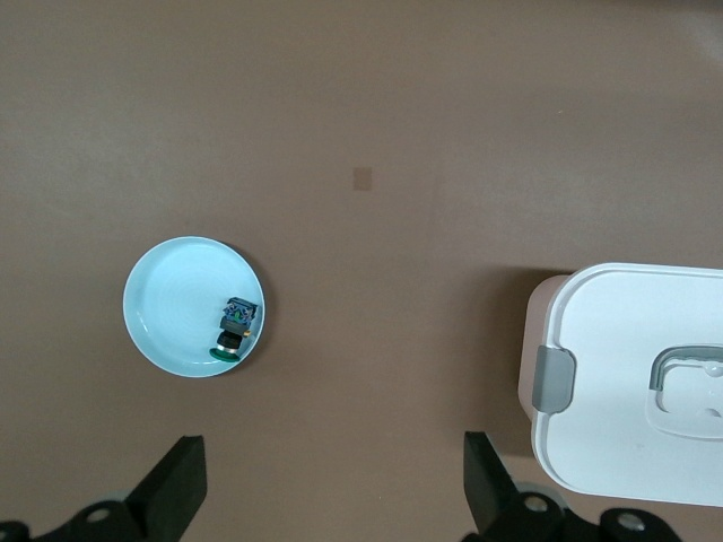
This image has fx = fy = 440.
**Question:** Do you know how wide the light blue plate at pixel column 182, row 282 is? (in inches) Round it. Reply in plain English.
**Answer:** The light blue plate at pixel column 182, row 282 is roughly 7 in across.

